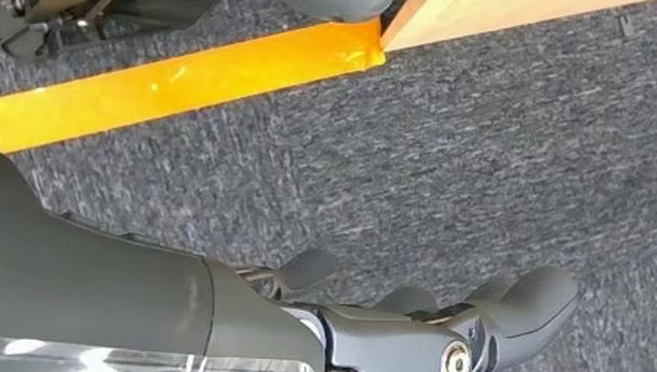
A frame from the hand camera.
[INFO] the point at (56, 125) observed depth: 738 mm
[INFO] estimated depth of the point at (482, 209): 741 mm
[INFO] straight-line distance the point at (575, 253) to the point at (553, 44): 253 mm
